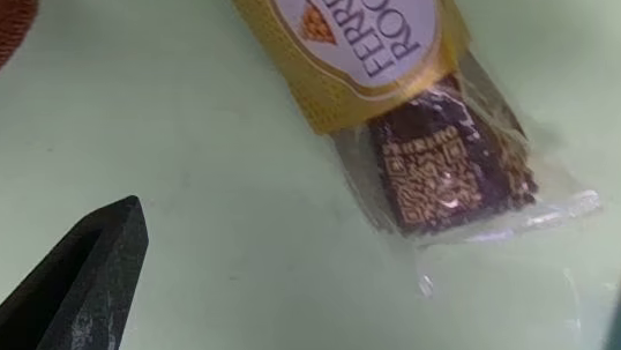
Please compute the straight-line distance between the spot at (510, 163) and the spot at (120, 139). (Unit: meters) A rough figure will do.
From the spot at (510, 163) to the spot at (120, 139) it is 0.10 m.
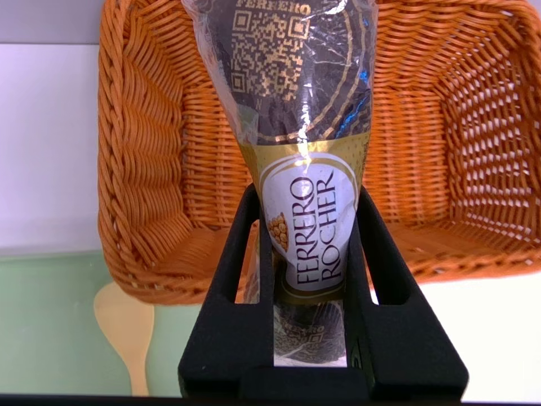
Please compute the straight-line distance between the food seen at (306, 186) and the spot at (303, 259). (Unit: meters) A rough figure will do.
From the food seen at (306, 186) to the spot at (303, 259) it is 0.02 m.
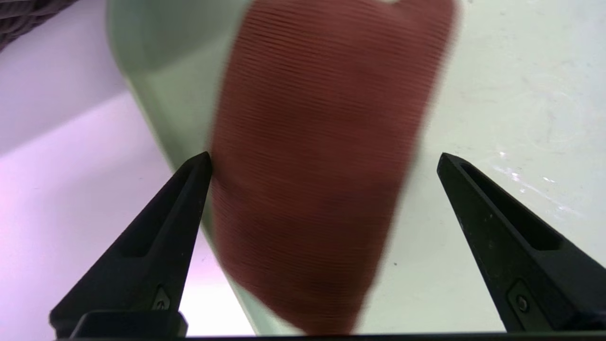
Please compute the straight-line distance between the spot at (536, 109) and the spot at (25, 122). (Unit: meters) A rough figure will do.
From the spot at (536, 109) to the spot at (25, 122) it is 0.27 m.
